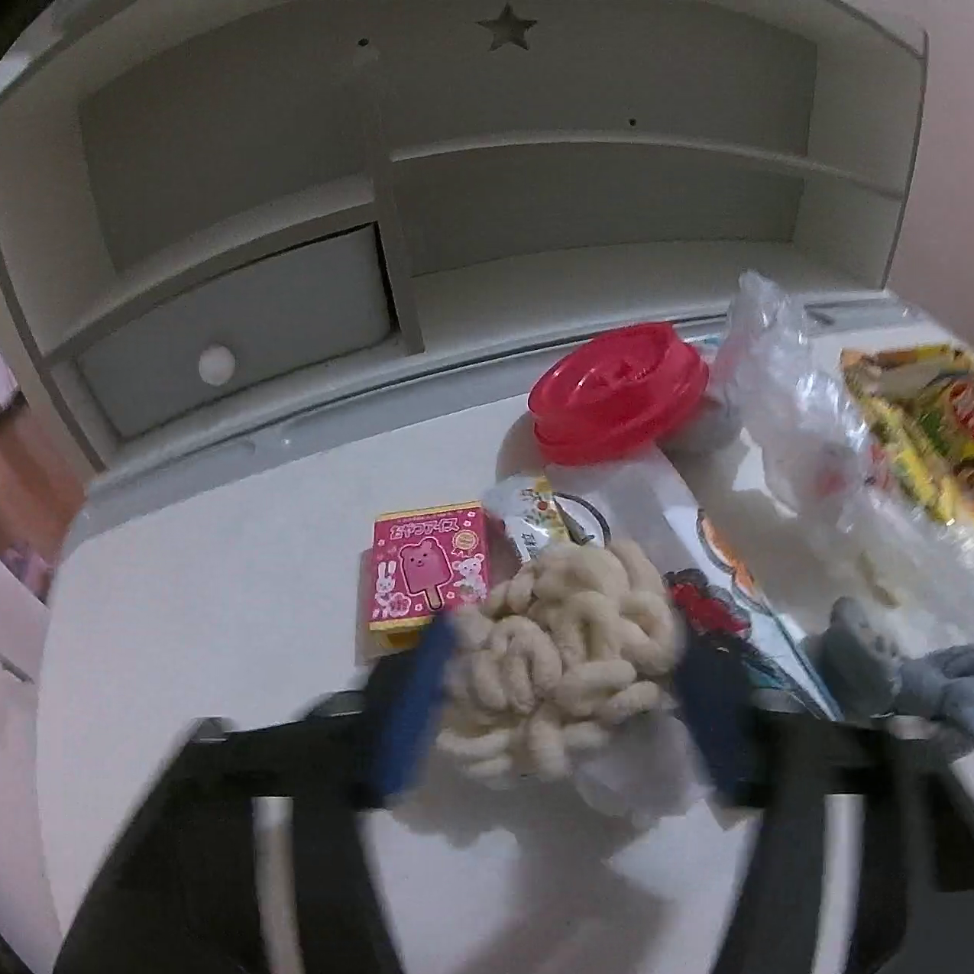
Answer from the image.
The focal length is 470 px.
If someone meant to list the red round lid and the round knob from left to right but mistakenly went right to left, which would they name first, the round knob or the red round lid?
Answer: The red round lid
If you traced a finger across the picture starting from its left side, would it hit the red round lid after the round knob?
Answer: Yes
